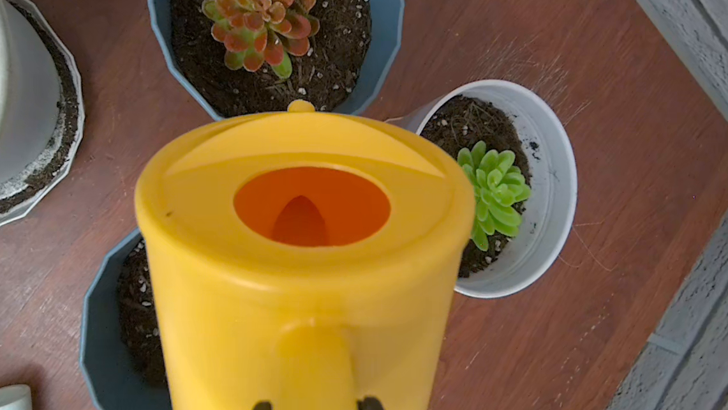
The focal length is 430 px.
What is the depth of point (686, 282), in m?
0.526
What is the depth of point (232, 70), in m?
0.262
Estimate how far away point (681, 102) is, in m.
0.471
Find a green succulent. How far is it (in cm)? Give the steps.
Pixel: (490, 168)
Edges: (489, 150), (504, 234)
Apparent span = sqrt((504 - 489)**2 + (234 - 150)**2) = 85 px
True span ~ 5.4 cm
Distance = focal length * true span / apparent span = 430 * 5.4 / 85 = 27.3 cm
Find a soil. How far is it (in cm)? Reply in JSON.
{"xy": [240, 91], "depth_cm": 26.5}
